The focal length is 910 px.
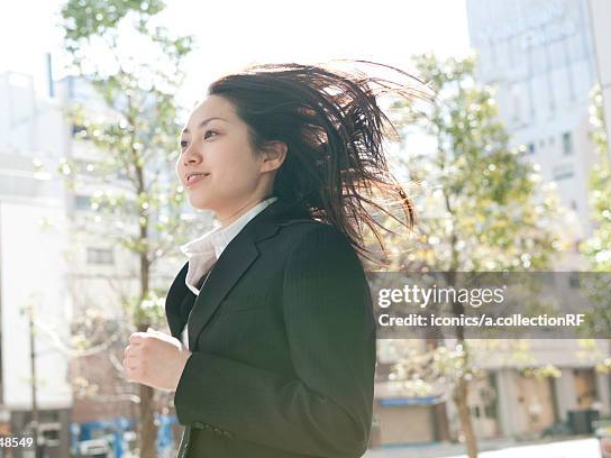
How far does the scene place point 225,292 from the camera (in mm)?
771

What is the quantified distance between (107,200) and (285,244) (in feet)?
10.8

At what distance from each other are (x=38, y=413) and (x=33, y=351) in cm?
36

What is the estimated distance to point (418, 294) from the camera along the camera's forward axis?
390 cm

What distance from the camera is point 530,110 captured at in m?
5.89

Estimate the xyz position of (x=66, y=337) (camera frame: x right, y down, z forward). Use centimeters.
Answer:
(-123, 56, 466)

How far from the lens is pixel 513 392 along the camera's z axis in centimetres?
529

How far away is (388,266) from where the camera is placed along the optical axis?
973mm

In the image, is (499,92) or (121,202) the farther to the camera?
(499,92)

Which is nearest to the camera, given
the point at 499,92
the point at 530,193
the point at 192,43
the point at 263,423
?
the point at 263,423

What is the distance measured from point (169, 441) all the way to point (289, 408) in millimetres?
3311

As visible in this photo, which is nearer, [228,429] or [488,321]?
[228,429]

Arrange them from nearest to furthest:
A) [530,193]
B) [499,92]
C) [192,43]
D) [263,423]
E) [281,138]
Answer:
[263,423], [281,138], [192,43], [530,193], [499,92]

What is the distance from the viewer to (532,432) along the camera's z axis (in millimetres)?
5601

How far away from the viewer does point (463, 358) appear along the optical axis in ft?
13.9

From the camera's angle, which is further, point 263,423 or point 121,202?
point 121,202

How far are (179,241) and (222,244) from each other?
9.45 feet

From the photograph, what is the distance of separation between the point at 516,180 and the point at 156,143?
185 cm

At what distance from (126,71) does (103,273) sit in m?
1.12

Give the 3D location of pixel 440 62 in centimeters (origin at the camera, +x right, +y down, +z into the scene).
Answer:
(64, -79, 431)

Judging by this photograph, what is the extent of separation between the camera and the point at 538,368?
526 centimetres

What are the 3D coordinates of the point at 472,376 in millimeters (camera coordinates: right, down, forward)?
(805, 713, 4369)

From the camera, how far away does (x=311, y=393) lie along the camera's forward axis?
68 cm
